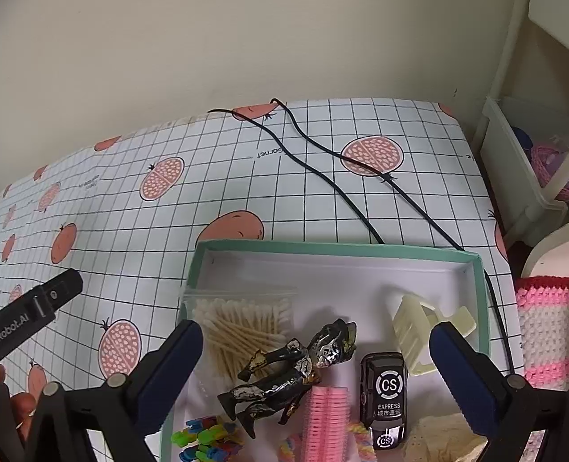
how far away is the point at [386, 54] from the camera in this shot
The z-distance from the camera to the point at [386, 54] is 30.4cm.

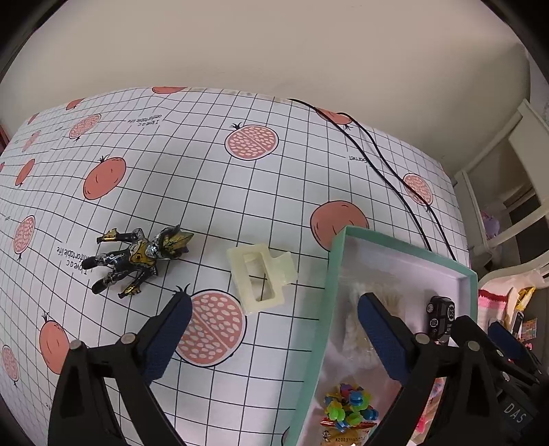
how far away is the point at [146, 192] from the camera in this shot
The z-distance from the camera to the point at [146, 192] is 19.1cm.

